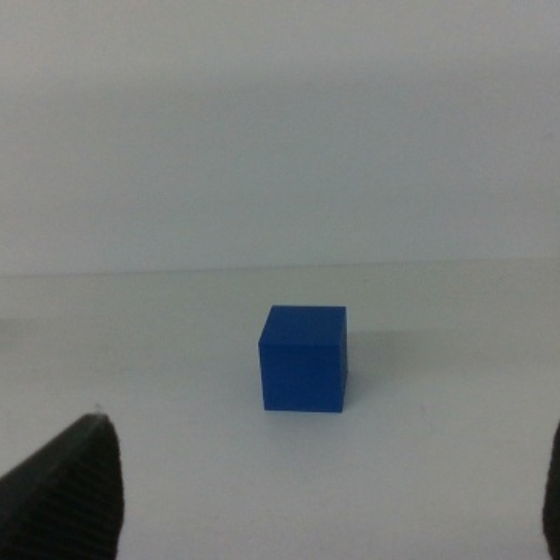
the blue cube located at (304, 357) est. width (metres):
0.05
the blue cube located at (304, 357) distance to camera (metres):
0.43
